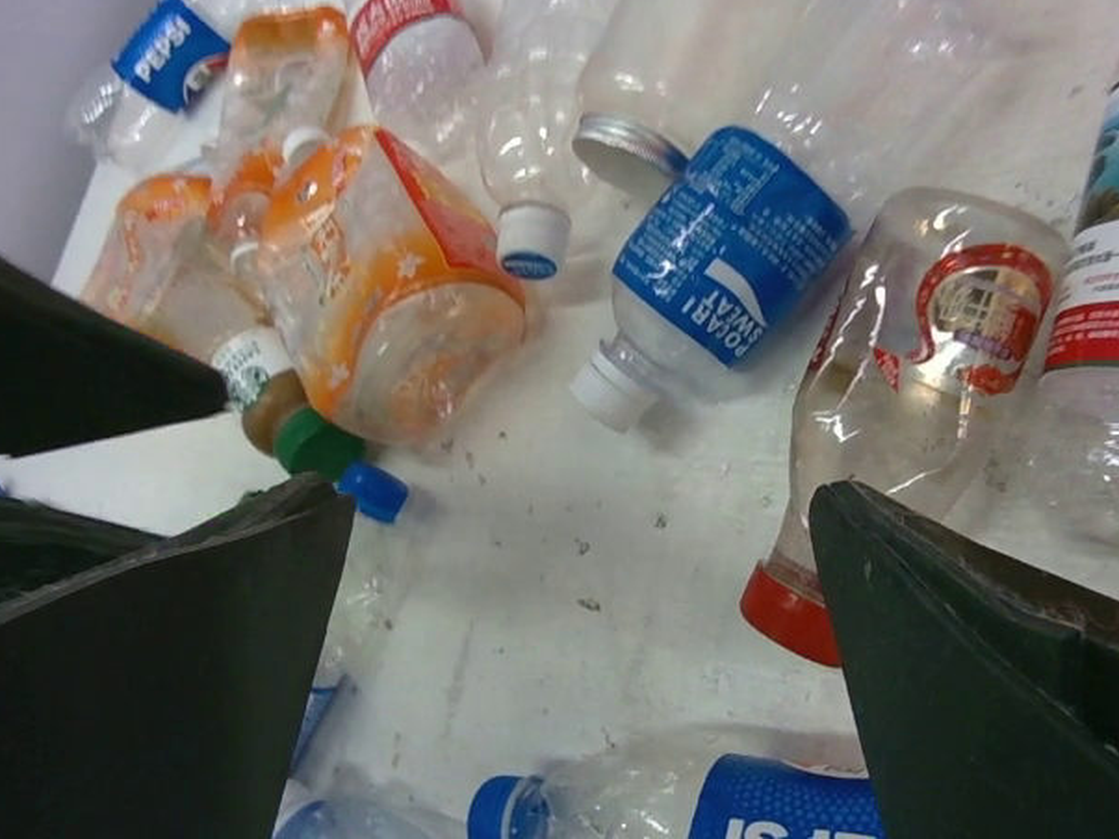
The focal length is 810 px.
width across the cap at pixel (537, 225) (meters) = 0.030
